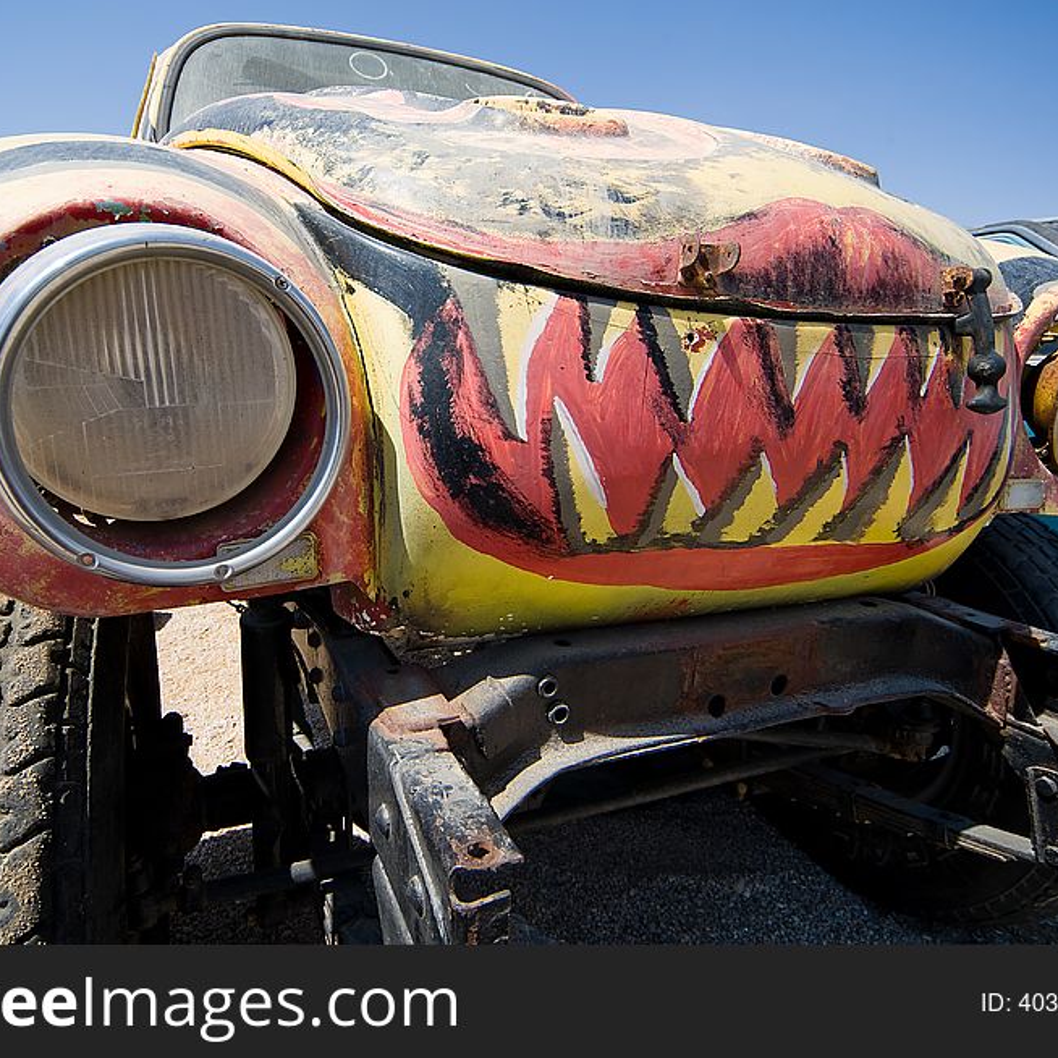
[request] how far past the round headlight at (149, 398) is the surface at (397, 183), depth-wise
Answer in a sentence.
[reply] I'd say 11.6cm.
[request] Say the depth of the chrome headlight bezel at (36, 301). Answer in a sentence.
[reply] I'd estimate 62.9cm.
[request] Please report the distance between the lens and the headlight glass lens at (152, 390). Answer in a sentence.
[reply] That's 68.4cm.
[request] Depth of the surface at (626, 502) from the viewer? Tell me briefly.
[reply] Depth: 81.3cm.
